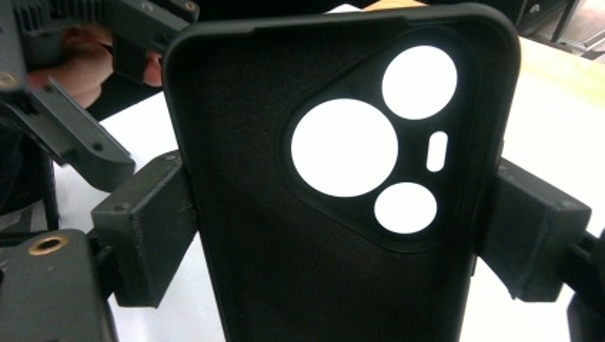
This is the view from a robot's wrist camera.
How far does the spot at (x=391, y=39) lie from the point of view of this shot? In inches, please. Return JSON. Answer: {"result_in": 2.8}
What is the depth value of the spot at (x=254, y=200)? In inches, please. Return JSON. Answer: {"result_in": 3.4}
Using depth, how far is the spot at (x=159, y=241) from the spot at (x=254, y=200)? In inches, please. Return JSON. Answer: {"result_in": 1.0}
Between the spot at (x=146, y=140) and the spot at (x=159, y=241), which is further from where the shot was taken? Return JSON. Answer: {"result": "spot at (x=146, y=140)"}
For the log: distance between the spot at (x=391, y=39) and the spot at (x=126, y=197)? In inches, please. Return JSON. Answer: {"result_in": 2.8}
